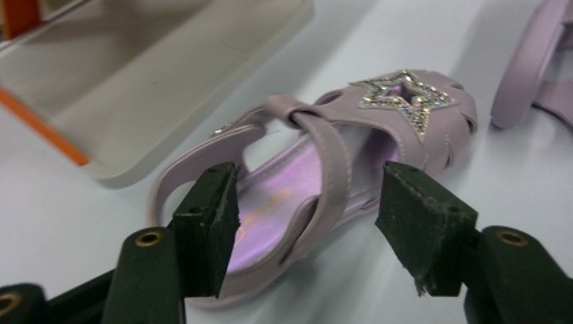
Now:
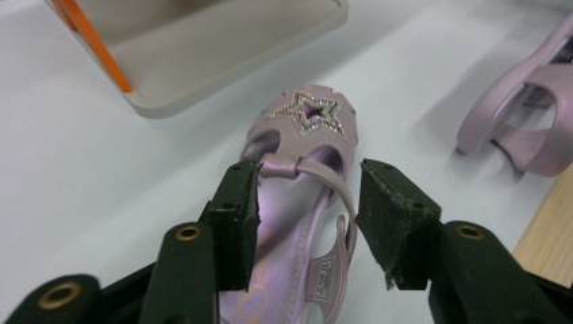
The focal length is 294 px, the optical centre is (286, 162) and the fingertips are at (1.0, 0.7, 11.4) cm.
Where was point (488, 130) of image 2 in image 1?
[533, 94]
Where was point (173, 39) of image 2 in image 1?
[125, 88]
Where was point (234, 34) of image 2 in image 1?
[194, 61]
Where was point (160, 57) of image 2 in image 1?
[114, 112]
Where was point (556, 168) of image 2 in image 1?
out of view
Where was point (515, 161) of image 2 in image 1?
[571, 122]
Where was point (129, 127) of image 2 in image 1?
[91, 202]
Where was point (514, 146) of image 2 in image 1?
[561, 104]
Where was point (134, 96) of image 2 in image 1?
[93, 168]
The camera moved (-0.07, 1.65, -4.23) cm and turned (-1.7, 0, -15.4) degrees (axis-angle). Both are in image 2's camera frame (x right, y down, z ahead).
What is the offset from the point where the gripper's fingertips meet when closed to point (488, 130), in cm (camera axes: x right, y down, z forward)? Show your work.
Same point in image 1: (533, 94)
Lens distortion: small
Corrected for the turn = (533, 94) rotated by (1.7, 0, 15.4) degrees = (544, 153)
Disparity in x = 544 - 488 = 56 px
Pixels from centre = 544 - 286 = 258 px
Depth = (focal length * move right - pixels from centre * move ahead) / disparity = (294 * (-0.07) - 258 * (-4.23)) / 56 = (-20.58 - (-1091.34)) / 56 = 1070.76 / 56 = 19.1 cm
Right of the camera = (x - centre x) * depth / focal length = (488 - 286) * 19.1 / 294 = 13.1 cm
Down from the camera = (y - centre y) * depth / focal length = (130 - 162) * 19.1 / 294 = -2.1 cm
Offset = (right, down, depth) - fingertips = (13.1, -2.1, 19.1) - (1.0, 0.7, 11.4) = (12.1, -2.8, 7.7) cm
Between the fingers? no
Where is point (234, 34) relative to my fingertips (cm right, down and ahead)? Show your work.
Same point in image 1: (194, 61)
Lens distortion: small
Corrected for the turn = (194, 61) rotated by (1.7, 0, 15.4) degrees = (225, 30)
Disparity in x = 225 - 234 = -9 px, too small to triangulate
Depth by eye ~ 28.0 cm
Right of the camera = (x - centre x) * depth / focal length = (234 - 286) * 28.0 / 294 = -5.0 cm
Down from the camera = (y - centre y) * depth / focal length = (34 - 162) * 28.0 / 294 = -12.2 cm
Offset = (right, down, depth) - fingertips = (-5.0, -12.2, 28.0) - (1.0, 0.7, 11.4) = (-6.0, -12.9, 16.6) cm
Between the fingers? no
